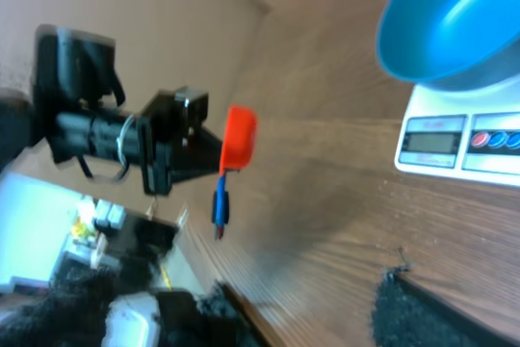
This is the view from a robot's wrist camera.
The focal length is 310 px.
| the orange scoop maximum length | 6 centimetres |
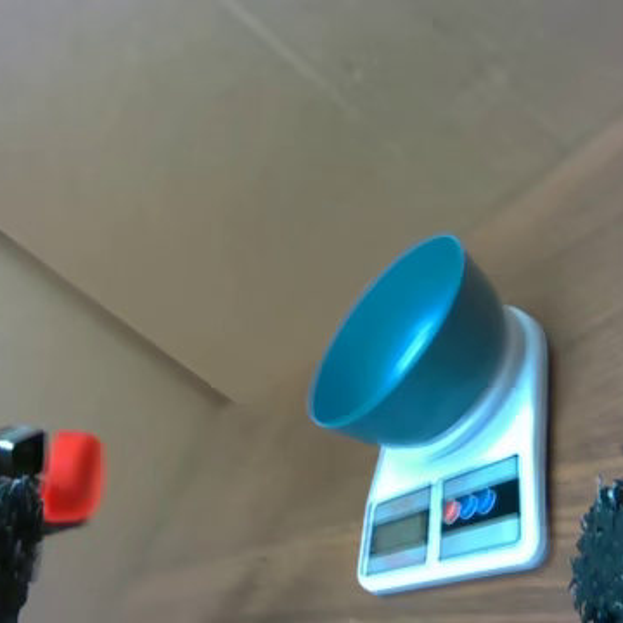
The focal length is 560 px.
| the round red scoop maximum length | 6 centimetres |
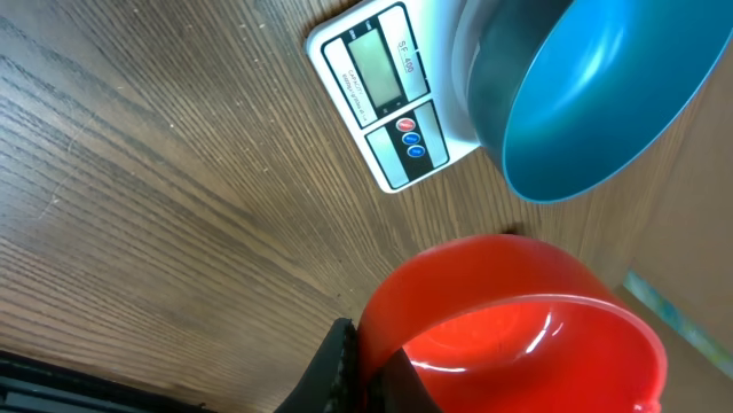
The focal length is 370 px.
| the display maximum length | 5 centimetres |
